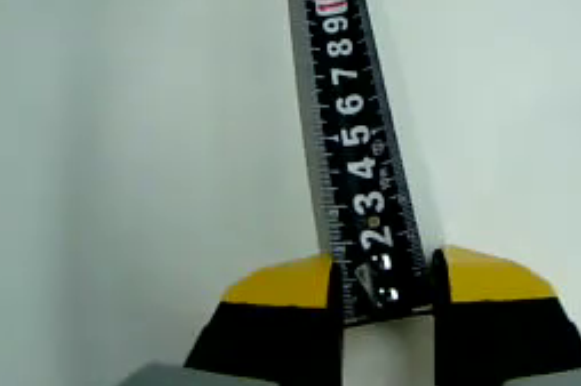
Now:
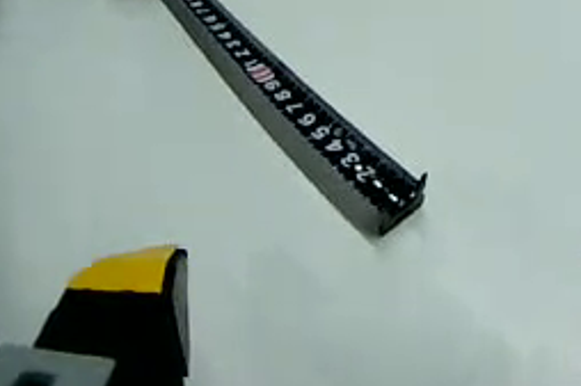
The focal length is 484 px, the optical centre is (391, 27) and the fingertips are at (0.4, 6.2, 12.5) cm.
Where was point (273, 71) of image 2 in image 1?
[343, 0]
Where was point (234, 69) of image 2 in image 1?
out of view
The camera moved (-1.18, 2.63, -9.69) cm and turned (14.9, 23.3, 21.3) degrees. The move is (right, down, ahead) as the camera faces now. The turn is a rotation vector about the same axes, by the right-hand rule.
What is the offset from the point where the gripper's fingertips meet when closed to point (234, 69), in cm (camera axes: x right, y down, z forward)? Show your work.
Same point in image 1: out of view, so can't triangulate
Depth by eye ≈ 24.2 cm
Right of the camera ≈ -8.2 cm
Down from the camera ≈ 2.2 cm
Offset = (right, down, depth) − fingertips = (-8.2, 2.2, 24.2) − (0.4, 6.2, 12.5) = (-8.6, -4.0, 11.7) cm
Between the fingers? no
